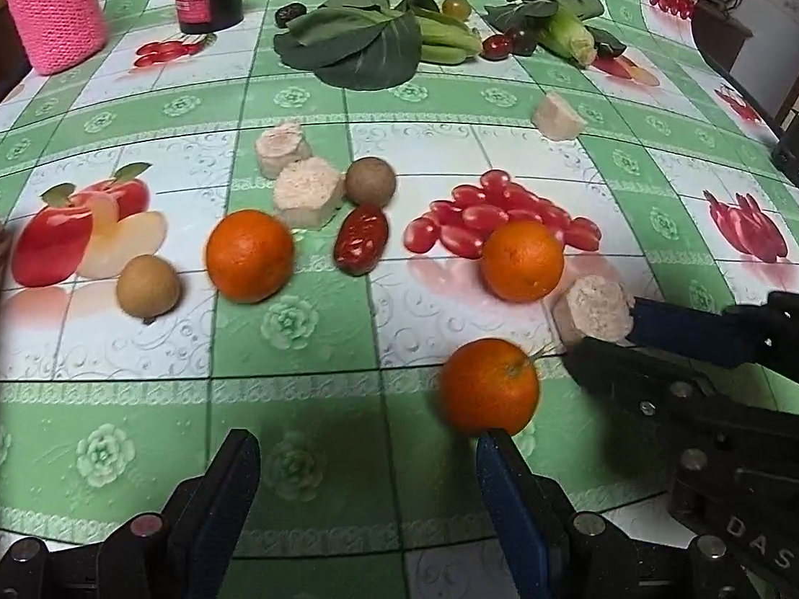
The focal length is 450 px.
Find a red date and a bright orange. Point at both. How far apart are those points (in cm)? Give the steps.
Red date: pixel (362, 238), depth ≈ 15.9 cm
Bright orange: pixel (250, 251), depth ≈ 13.9 cm
Offset in the image plane ≈ 3.7 cm
Depth offset = 15.9 - 13.9 = 2.0 cm
Straight-line distance = √(offset in the image plane² + depth offset²) = √(3.7² + 2.0²) = 4.2 cm
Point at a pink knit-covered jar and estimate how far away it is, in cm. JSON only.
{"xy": [54, 6], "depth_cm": 21.7}
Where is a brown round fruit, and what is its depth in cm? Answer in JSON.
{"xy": [146, 283], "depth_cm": 14.2}
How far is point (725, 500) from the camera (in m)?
0.069
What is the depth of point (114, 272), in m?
0.165
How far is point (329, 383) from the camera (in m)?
0.147
